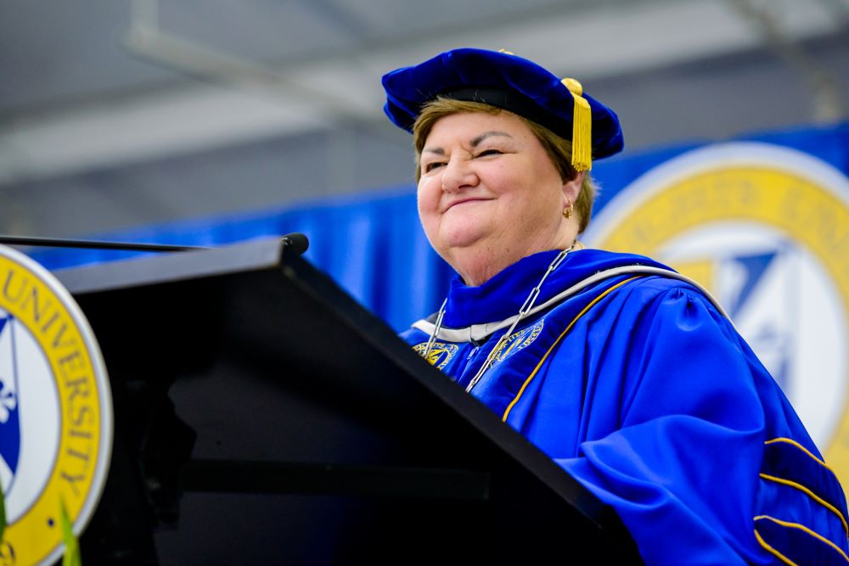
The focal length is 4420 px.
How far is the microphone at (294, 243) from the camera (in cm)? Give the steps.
Edges: (282, 241), (309, 241)
Real size across the line of sight ≈ 3.2 cm
Size in pixels = 309 - 282 = 27 px
Depth = focal length × real size / size in pixels = 4420 × 3.2 / 27 = 523.9 cm
